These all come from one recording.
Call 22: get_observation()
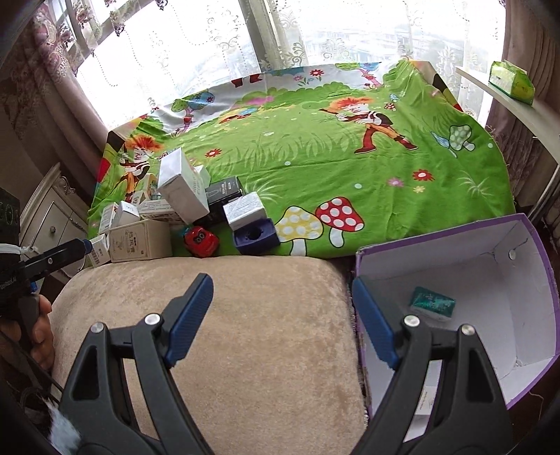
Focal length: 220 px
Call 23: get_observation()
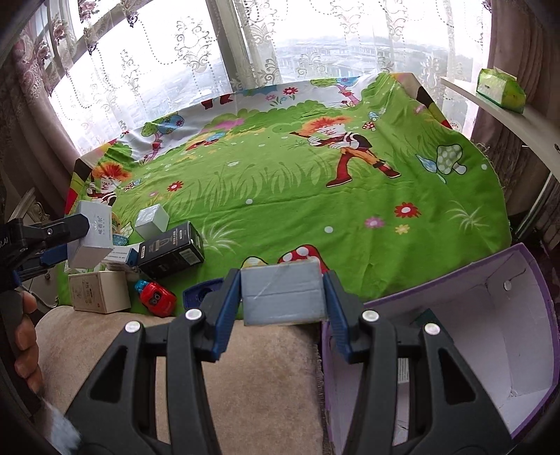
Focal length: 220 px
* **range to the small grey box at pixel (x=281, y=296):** 10.8 centimeters
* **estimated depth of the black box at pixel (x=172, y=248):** 22.1 centimeters
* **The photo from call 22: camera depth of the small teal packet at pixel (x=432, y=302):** 22.9 centimeters
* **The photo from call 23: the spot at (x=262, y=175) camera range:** 34.8 centimeters
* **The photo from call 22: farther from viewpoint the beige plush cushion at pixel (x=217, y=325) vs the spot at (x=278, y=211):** The spot at (x=278, y=211)
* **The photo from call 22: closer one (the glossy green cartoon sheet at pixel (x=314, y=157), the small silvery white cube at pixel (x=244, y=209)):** The small silvery white cube
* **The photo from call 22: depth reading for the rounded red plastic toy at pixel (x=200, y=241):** 24.3 centimeters
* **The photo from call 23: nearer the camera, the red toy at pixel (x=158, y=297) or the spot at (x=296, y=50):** The red toy at pixel (x=158, y=297)
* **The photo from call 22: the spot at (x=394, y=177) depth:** 27.7 centimeters
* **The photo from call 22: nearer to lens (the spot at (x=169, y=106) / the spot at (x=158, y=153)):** The spot at (x=158, y=153)
